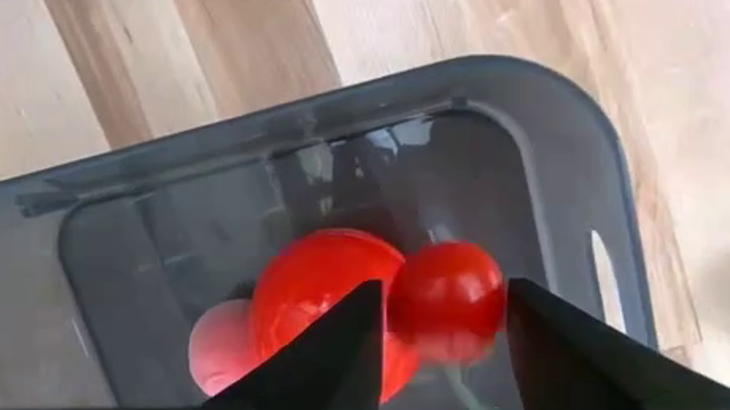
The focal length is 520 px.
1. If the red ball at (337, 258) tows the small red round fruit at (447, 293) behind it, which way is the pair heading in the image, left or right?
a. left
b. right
a. left
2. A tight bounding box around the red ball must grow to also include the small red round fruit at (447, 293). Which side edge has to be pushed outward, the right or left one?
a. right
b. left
a. right
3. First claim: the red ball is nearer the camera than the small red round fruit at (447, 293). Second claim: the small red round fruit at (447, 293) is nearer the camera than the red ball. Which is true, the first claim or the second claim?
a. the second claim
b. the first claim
a. the second claim
